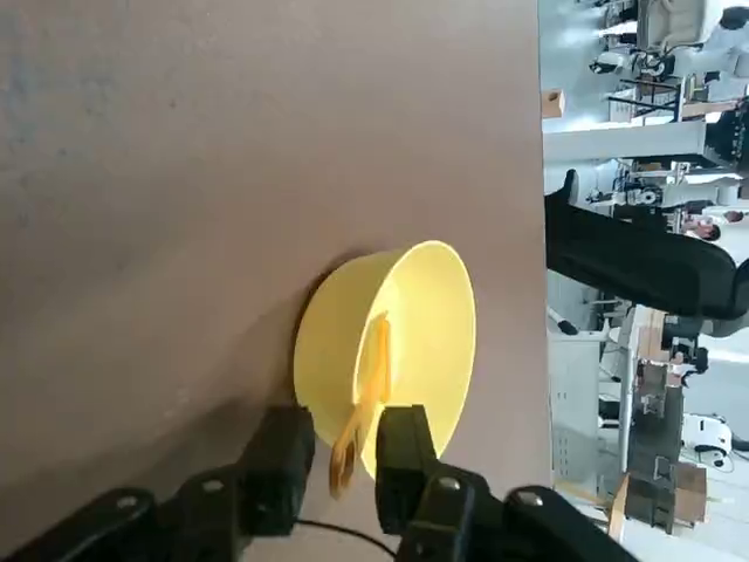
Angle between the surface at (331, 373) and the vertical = 14 degrees
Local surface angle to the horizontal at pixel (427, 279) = 69 degrees
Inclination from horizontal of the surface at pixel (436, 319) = 68 degrees
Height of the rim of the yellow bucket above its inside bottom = 36 millimetres
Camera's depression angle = 34 degrees
